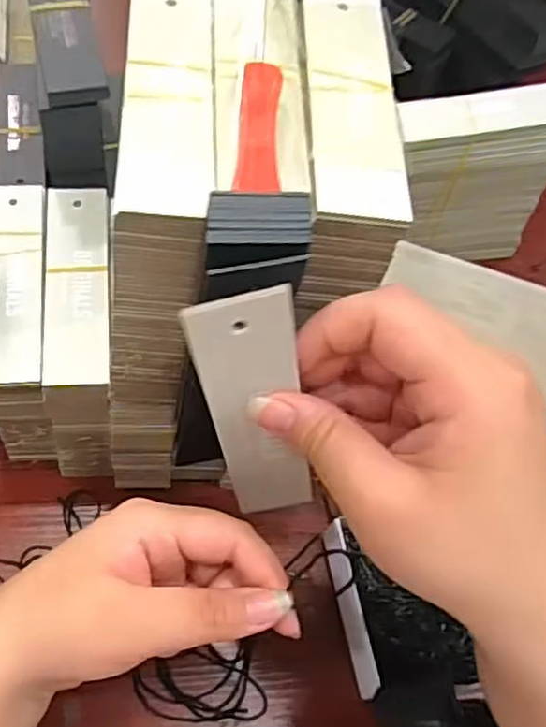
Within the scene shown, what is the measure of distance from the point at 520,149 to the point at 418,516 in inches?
13.32

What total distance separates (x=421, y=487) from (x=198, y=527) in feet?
0.274

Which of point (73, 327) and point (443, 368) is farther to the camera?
point (73, 327)

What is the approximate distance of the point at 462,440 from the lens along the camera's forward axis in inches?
7.96

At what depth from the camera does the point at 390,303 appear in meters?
0.213

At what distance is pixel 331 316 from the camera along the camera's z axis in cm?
22.1

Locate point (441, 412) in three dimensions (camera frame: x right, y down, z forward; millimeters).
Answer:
(46, 17, 206)

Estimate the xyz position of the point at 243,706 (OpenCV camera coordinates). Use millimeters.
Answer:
(-16, 184, 330)

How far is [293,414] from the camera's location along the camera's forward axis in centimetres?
23.1

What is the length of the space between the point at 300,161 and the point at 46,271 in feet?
0.508

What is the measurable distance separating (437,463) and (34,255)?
0.236 m

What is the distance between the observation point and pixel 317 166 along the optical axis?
0.820 feet

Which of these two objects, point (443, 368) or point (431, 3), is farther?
point (431, 3)

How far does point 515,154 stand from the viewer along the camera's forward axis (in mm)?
479

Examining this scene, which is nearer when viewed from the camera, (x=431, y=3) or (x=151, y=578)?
(x=151, y=578)

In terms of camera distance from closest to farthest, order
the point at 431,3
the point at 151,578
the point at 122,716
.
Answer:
the point at 151,578 → the point at 122,716 → the point at 431,3

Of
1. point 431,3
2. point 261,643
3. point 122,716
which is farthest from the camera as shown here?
point 431,3

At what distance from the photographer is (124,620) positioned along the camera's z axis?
0.216m

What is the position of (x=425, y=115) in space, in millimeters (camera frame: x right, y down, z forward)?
(86, -144, 471)

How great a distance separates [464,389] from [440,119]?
309 mm

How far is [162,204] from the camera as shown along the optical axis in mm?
227

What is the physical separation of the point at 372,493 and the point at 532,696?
9.5cm

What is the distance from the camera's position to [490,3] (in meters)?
0.587
